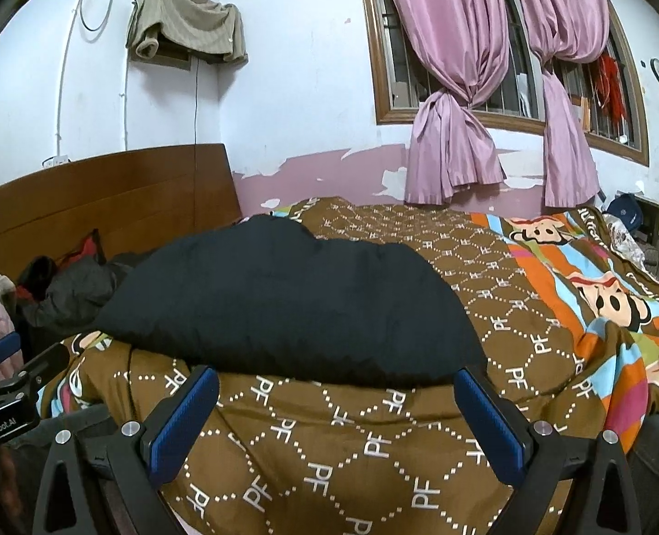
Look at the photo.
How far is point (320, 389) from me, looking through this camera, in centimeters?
Roughly 32.8 cm.
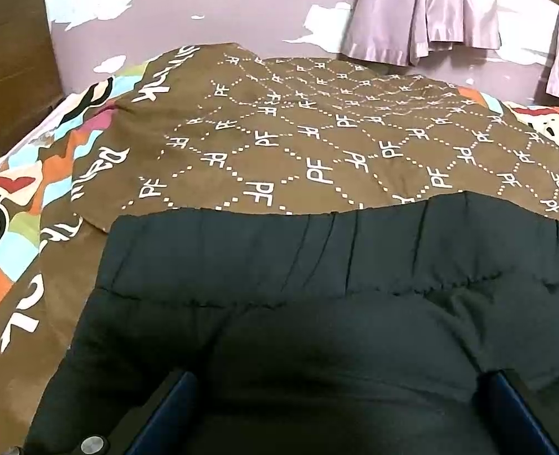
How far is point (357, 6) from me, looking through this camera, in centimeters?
Roughly 84.4 cm.
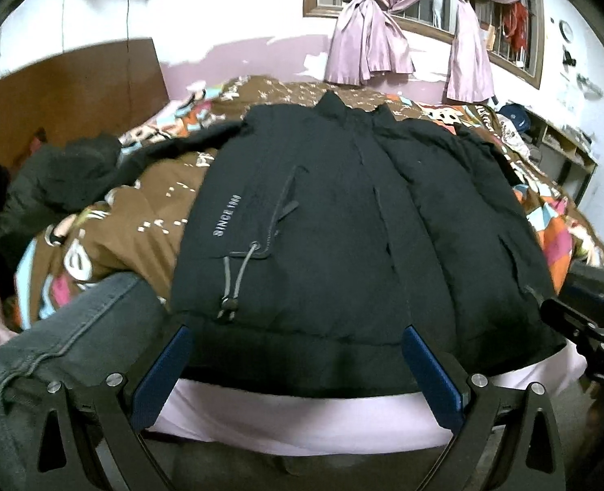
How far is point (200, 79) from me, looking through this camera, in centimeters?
Roughly 116.9 cm.
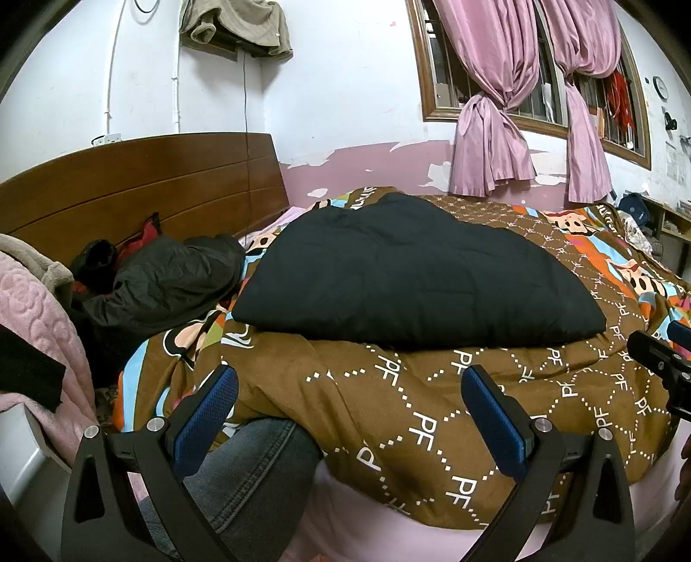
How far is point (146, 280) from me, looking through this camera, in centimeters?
Roughly 35.6 cm.
